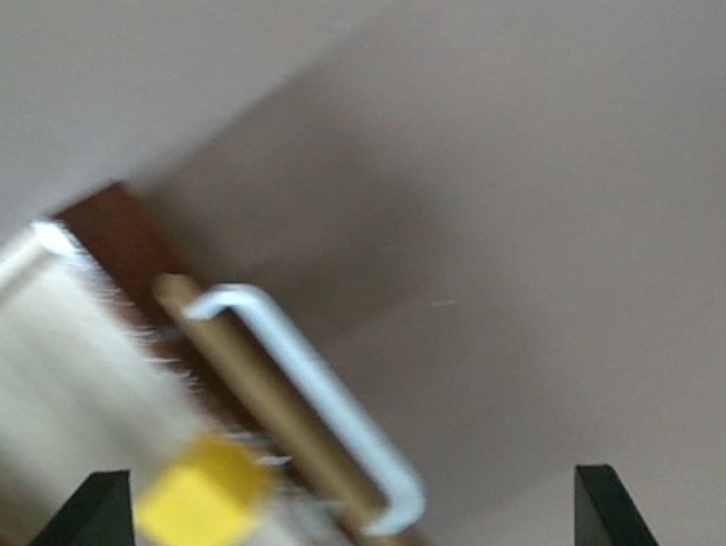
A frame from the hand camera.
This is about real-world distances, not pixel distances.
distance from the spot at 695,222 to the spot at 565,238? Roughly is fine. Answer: 9 centimetres
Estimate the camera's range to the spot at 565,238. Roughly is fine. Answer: 50 centimetres
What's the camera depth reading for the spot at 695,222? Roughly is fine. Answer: 48 centimetres
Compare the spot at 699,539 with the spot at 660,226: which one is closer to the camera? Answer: the spot at 660,226
